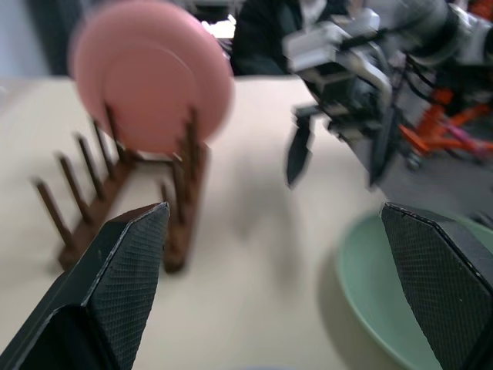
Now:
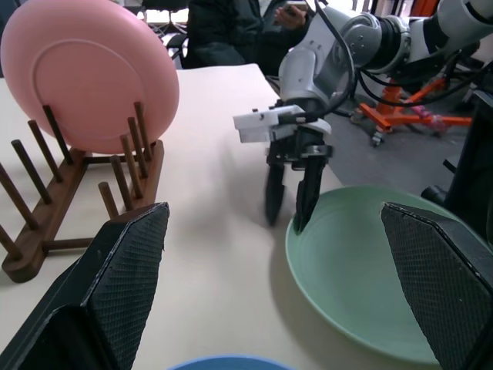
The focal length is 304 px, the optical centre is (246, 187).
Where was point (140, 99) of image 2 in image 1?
[194, 103]
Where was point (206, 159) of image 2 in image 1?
[251, 168]
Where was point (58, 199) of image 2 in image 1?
[111, 196]
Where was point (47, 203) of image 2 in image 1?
[100, 200]
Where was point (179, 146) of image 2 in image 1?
[224, 153]
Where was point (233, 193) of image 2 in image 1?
[278, 203]
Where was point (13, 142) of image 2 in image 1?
[79, 138]
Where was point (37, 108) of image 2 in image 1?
[100, 109]
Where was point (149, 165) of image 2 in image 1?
[197, 169]
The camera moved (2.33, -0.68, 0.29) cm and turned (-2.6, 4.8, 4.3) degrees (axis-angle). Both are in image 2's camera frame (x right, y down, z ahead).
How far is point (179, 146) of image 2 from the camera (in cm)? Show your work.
Match in image 1: (224, 153)
Lens distortion: small
Without the rotation = (224, 153) rotated by (2.6, -4.8, -4.3) degrees = (195, 141)
Disparity in x = 195 − 179 = 16 px
Pixels from centre = 195 − 246 = -51 px
Depth = (focal length × move right − pixels from centre × move ahead) / disparity = (304 × 2.33 − (-51) × 0.29) / 16 = (708.32 − (-14.79)) / 16 = 723.11 / 16 = 45.2 cm
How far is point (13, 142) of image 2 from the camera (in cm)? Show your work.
Match in image 1: (79, 138)
Lens distortion: too large to triangulate
Depth ≈ 26.8 cm
